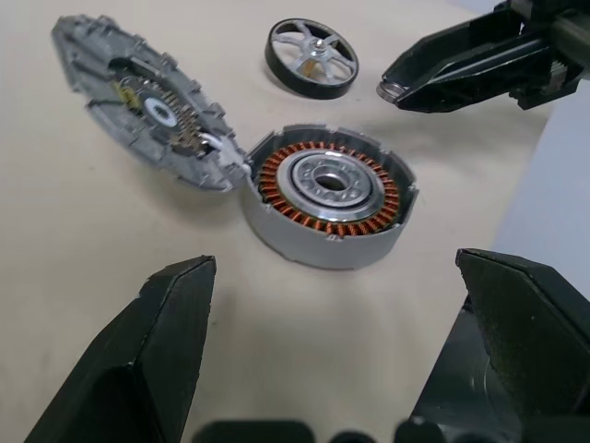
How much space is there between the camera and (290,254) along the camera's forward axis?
0.168m

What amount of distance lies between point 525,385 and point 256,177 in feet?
0.460

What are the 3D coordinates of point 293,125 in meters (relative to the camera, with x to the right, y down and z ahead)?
(-0.002, -0.055, 0.206)

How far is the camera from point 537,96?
0.636 ft

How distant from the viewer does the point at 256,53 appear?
0.293 m

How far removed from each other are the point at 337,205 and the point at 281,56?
0.582ft

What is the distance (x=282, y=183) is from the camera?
177mm

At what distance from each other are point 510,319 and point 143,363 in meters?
0.074

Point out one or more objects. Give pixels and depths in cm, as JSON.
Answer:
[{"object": "shiny silver spoked rotor", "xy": [312, 57], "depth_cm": 28.8}]

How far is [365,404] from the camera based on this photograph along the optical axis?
0.442 feet

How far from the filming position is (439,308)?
170 millimetres

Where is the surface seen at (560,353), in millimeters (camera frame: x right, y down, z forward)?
(46, 23, 64)

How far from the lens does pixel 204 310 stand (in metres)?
0.095

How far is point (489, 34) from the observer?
7.95 inches

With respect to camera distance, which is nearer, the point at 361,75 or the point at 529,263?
the point at 529,263

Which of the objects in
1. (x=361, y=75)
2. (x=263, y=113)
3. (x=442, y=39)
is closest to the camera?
(x=442, y=39)

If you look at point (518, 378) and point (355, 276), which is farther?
point (355, 276)

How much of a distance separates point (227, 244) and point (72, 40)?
0.315 feet
